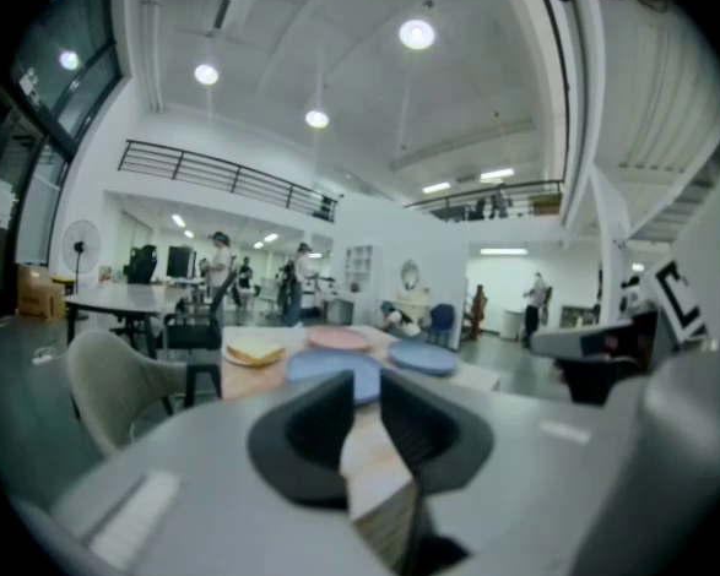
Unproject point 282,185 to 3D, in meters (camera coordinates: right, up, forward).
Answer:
(-2.155, 2.822, 4.501)

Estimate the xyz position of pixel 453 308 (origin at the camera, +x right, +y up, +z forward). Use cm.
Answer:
(146.4, -32.7, 271.4)

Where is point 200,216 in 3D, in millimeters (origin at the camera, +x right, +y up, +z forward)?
(-4115, 1807, 3720)

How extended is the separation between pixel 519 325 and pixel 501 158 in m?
5.87

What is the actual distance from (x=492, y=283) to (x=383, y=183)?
5.52m

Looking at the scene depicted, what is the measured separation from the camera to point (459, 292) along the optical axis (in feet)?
8.94

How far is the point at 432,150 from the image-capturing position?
17.354 feet

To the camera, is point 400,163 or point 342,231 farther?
point 400,163

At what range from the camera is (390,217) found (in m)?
3.88

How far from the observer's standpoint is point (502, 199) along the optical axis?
3.61 metres

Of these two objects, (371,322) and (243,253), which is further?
(243,253)

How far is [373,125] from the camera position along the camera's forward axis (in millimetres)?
4713

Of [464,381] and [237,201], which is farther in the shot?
[237,201]

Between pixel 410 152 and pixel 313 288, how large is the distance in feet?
19.98

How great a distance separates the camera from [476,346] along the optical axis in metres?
3.20

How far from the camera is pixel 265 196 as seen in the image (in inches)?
168.09

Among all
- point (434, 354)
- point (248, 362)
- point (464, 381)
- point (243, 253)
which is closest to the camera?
point (248, 362)

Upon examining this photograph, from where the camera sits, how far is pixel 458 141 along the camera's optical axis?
4602mm

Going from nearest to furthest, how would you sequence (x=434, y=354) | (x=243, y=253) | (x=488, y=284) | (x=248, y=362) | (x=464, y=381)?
1. (x=248, y=362)
2. (x=464, y=381)
3. (x=434, y=354)
4. (x=488, y=284)
5. (x=243, y=253)

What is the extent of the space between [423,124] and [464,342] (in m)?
6.31

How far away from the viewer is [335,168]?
5.69 metres

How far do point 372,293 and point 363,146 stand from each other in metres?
5.68

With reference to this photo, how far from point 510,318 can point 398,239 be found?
3454 millimetres
